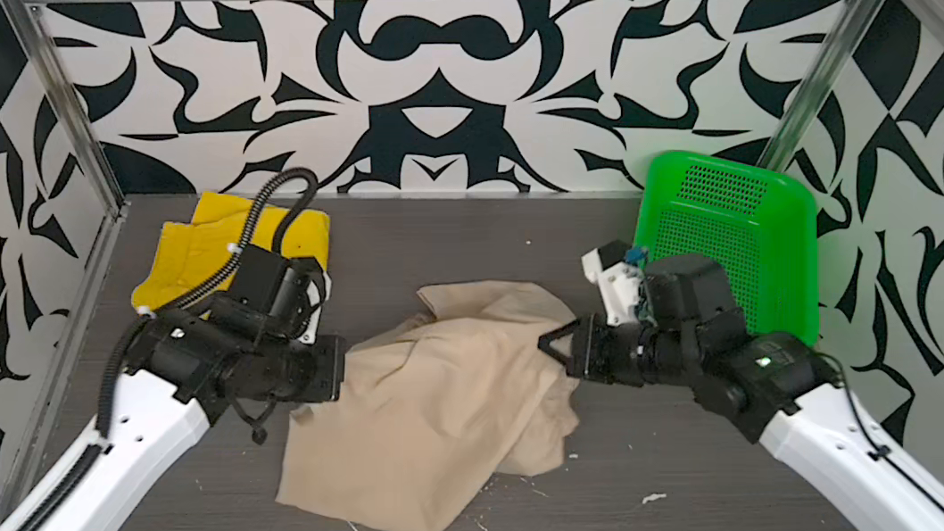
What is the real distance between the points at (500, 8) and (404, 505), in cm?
72.2
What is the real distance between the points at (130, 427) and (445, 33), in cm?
79.4
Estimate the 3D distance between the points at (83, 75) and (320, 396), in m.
0.747
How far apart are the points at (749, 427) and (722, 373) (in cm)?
4.6
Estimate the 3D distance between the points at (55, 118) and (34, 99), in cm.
5.2
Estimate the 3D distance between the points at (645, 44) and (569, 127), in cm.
18.4
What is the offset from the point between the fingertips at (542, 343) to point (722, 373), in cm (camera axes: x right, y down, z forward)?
10.1, -0.1, -22.1
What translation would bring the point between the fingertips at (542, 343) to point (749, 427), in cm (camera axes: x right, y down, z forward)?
11.9, 4.0, -23.0
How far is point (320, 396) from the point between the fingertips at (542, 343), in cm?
26.4
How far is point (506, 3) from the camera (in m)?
1.014
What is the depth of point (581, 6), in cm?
100.5
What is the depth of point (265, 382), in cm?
59.3
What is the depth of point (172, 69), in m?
1.092
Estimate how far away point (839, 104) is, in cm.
106.7
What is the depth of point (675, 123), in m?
1.179
